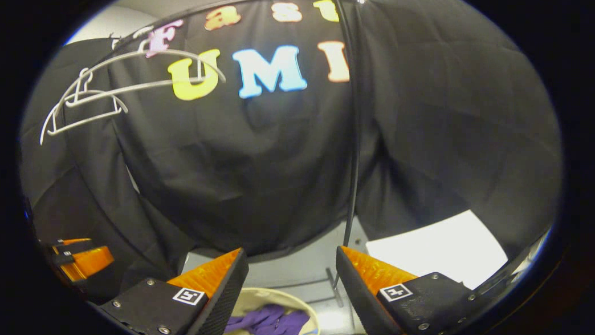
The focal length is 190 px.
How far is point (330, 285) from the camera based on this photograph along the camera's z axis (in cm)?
88.0

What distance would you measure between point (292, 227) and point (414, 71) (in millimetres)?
1245

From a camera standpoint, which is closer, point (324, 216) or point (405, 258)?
point (405, 258)

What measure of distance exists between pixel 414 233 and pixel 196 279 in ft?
2.091

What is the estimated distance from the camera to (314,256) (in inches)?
42.71

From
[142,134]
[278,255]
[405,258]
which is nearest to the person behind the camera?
[405,258]

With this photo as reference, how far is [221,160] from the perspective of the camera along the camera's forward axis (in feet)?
2.906

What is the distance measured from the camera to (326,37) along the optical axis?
776 millimetres

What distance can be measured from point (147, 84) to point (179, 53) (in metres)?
0.273

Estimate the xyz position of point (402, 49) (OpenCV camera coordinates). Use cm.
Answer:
(55.0, -68.6, 63.1)

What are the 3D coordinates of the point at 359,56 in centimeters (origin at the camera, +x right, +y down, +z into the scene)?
(37.2, -73.6, 84.1)

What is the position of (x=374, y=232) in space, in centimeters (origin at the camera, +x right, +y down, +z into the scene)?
(56.4, 52.9, 115.6)

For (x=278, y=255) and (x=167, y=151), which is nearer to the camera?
(x=167, y=151)

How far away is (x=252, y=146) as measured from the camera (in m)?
0.875

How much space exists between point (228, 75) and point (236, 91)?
123 millimetres

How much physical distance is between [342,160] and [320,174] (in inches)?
6.55

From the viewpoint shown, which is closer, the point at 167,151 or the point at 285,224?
the point at 167,151

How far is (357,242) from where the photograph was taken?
1135mm

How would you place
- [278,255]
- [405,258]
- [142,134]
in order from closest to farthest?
[405,258]
[142,134]
[278,255]

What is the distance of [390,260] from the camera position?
1.392 ft

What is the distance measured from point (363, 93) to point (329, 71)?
240 millimetres

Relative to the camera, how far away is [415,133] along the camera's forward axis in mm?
759

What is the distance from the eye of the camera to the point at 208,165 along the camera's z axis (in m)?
0.891
